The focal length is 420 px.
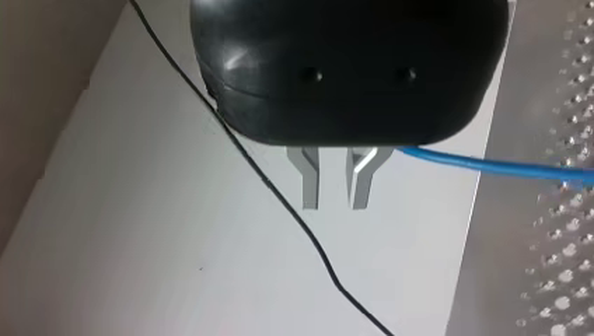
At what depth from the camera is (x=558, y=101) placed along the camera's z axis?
362 millimetres

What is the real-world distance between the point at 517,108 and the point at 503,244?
12.4 centimetres

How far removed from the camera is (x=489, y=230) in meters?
0.35

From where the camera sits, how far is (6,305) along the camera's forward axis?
32.53 inches

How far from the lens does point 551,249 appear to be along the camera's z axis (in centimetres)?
32.0

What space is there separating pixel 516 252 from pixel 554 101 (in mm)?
137

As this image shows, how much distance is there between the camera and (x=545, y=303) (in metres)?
0.31

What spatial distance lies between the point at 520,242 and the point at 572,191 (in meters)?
0.06

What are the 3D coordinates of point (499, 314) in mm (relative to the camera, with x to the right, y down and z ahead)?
(148, 100, 319)

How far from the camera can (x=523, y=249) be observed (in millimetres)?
329

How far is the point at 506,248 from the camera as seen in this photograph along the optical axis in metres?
0.34

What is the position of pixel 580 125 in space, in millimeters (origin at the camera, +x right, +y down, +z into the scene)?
(226, -45, 346)

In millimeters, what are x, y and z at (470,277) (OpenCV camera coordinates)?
(134, 77, 340)

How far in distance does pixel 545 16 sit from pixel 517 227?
0.21 metres

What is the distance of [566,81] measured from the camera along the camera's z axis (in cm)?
36.5

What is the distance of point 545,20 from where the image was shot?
39.7cm

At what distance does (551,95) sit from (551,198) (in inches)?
3.71

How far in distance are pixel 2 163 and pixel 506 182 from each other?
905 mm
